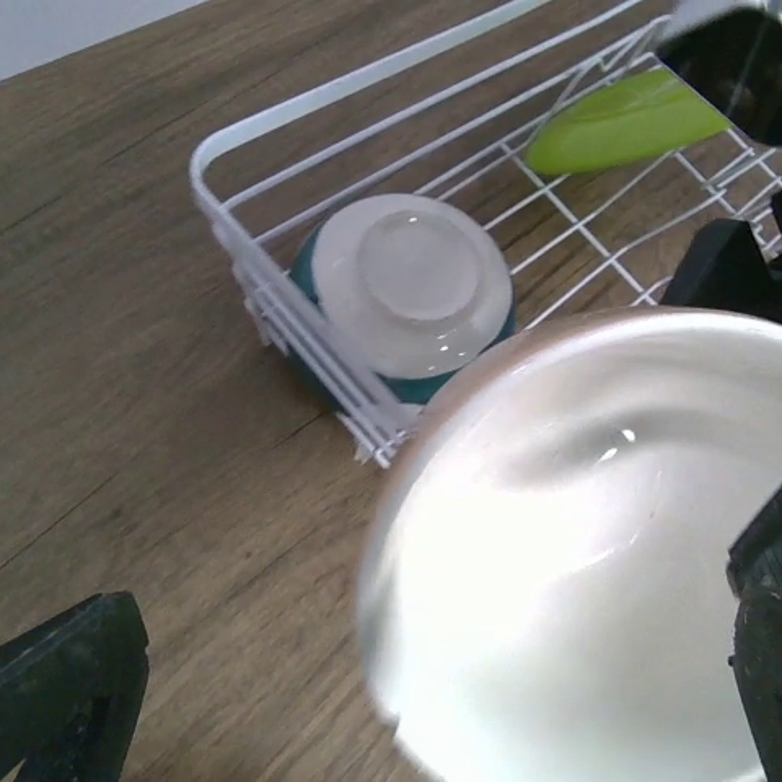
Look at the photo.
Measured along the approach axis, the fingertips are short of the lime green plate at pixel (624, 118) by 29.4 cm.
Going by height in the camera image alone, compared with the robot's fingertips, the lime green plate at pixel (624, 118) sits higher.
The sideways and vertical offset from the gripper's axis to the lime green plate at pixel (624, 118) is 9.9 cm to the right and 6.4 cm up.
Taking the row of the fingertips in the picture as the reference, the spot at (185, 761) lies below it.
